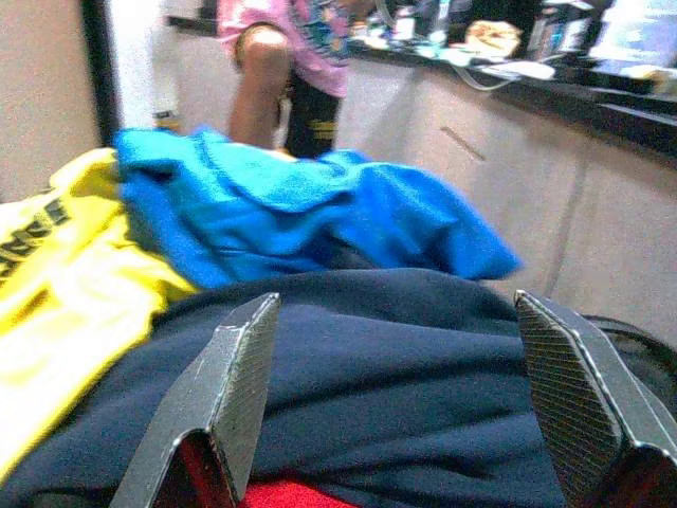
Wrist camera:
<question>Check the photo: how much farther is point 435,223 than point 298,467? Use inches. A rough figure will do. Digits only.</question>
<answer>5</answer>
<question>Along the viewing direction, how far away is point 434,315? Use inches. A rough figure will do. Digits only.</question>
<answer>9</answer>
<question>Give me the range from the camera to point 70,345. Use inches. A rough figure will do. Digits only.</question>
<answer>8</answer>
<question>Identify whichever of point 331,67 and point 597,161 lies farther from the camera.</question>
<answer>point 331,67</answer>
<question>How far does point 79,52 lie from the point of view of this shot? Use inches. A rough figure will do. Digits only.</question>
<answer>32</answer>
